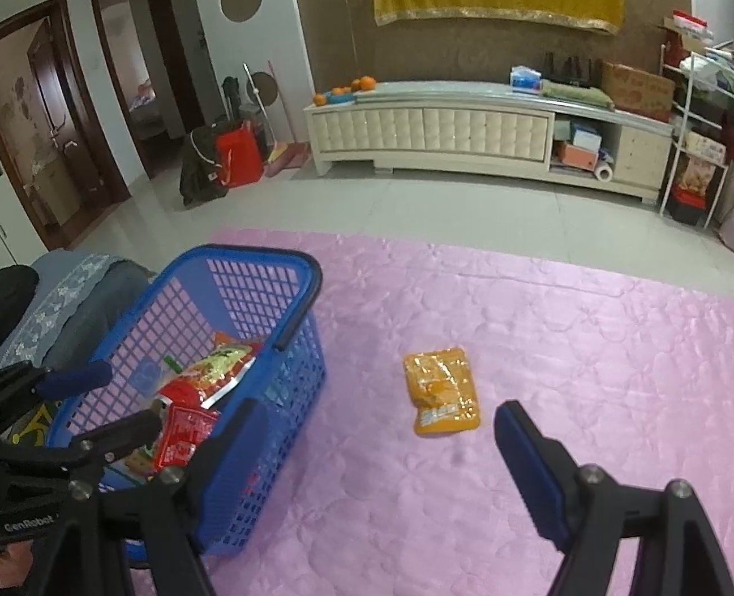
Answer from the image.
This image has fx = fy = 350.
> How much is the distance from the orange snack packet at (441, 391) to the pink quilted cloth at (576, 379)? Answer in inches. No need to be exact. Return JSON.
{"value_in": 5}
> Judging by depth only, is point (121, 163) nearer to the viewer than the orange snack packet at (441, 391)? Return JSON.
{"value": false}
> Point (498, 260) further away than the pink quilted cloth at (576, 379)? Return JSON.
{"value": true}
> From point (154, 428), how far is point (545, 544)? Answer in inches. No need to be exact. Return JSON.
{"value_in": 11}
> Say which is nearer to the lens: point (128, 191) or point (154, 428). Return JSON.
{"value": "point (154, 428)"}
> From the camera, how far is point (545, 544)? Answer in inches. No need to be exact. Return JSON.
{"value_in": 7}
